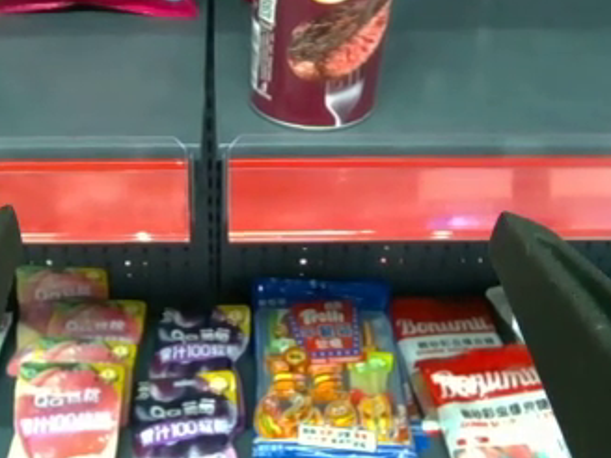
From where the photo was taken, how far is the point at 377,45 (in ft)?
0.962

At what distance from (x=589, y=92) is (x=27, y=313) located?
58.0 cm

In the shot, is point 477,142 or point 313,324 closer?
point 477,142

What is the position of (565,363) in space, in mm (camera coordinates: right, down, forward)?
(43, 23, 109)

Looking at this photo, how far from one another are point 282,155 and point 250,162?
1.5 centimetres

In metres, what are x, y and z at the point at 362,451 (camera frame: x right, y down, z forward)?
(0.053, 0.212, 0.578)

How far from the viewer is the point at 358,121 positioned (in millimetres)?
309

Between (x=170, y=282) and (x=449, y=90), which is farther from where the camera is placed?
(x=170, y=282)

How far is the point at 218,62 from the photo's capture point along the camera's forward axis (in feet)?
1.167

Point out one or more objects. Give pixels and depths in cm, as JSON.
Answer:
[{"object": "snack packets", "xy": [326, 378], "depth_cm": 62.7}]

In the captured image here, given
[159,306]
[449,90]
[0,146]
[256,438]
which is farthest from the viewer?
[159,306]

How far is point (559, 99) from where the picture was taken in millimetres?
344

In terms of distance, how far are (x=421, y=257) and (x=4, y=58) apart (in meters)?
0.547

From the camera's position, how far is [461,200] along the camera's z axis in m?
0.300

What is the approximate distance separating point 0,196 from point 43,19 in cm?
18.0

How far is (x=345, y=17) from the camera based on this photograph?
27.2 centimetres

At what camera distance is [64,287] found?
2.202 feet

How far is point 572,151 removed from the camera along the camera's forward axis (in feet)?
0.996
